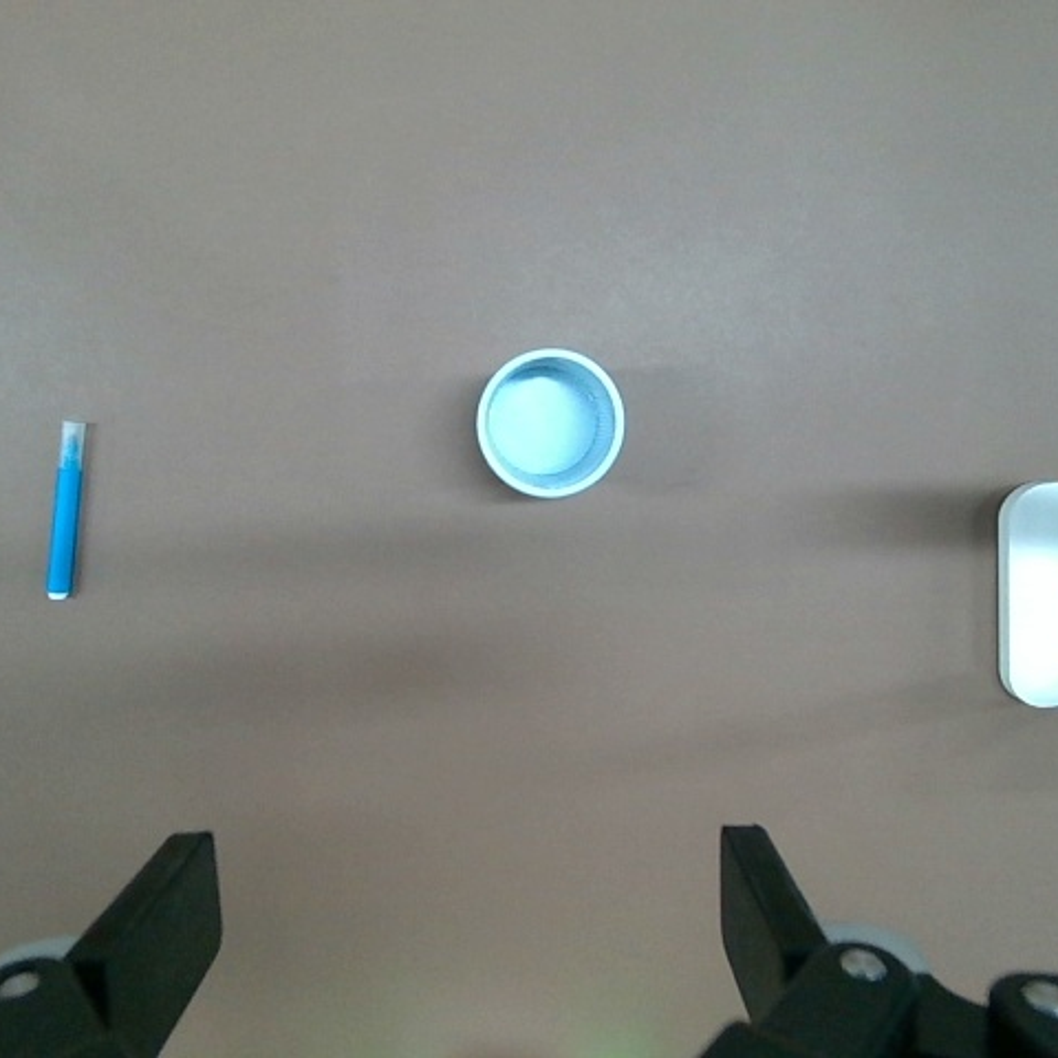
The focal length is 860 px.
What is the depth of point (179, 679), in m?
0.644
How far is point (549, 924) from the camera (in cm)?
67.2
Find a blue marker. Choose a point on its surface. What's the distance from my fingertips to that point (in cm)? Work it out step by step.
Where the fingertips would meet: pixel (471, 843), depth ≈ 16.4 cm
Blue marker: pixel (73, 430), depth ≈ 61.2 cm
Forward = object depth - fingertip depth = 61.2 - 16.4 = 44.8 cm
Right of the fingertips ≈ -31.7 cm
Down from the fingertips ≈ -13.3 cm
Straight-line distance = √(forward² + right² + down²) = √(44.8² + (-31.7)² + (-13.3)²) = 56.5 cm
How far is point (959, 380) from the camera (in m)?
0.608
